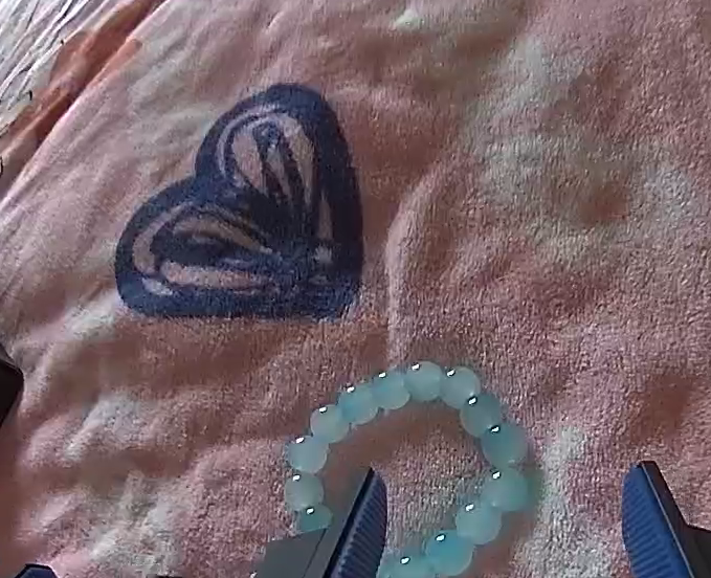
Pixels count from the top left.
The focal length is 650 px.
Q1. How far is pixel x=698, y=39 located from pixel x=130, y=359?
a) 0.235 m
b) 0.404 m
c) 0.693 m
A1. a)

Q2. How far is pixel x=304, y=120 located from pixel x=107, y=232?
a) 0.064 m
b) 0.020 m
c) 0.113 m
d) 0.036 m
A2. c)

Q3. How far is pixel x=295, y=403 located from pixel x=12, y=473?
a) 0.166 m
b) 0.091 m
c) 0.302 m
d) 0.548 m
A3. a)

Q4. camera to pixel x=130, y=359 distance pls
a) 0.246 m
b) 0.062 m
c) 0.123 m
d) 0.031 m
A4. a)

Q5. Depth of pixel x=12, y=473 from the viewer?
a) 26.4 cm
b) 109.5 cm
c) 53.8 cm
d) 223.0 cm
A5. a)

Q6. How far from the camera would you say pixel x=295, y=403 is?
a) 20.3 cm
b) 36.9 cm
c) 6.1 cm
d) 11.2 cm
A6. a)

